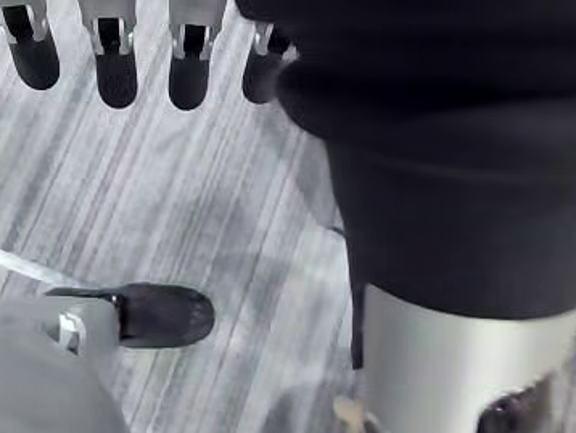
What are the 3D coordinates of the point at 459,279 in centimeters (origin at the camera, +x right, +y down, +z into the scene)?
(2.3, 0.8, 7.3)

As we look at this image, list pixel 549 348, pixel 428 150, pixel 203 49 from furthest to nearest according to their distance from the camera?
pixel 203 49, pixel 549 348, pixel 428 150

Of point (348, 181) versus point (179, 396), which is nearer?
point (348, 181)

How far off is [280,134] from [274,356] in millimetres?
260

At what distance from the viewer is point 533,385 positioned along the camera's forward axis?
0.09 metres

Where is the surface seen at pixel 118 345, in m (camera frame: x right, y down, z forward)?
(-0.174, 0.131, 0.491)

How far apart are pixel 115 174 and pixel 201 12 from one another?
17.03 inches

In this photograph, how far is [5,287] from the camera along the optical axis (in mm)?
482

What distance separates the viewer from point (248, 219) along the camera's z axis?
577 mm

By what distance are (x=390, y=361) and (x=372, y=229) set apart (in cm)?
2.8

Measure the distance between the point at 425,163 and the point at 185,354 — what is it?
0.52 m

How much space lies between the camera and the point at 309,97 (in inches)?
2.66

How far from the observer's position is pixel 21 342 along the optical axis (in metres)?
0.21

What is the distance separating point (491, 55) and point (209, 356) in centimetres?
53.3

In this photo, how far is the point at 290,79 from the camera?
0.07 m

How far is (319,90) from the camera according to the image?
0.07 m

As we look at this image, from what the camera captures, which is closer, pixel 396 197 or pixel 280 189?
pixel 396 197

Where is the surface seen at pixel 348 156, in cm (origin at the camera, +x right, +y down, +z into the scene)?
(0.8, -0.8, 6.9)

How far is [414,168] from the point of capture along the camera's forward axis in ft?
0.21

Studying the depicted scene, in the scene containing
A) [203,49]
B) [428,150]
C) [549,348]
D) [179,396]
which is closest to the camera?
[428,150]

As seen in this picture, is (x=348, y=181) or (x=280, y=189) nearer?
(x=348, y=181)

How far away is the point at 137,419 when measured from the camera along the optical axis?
517mm

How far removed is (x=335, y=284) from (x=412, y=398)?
0.52 meters
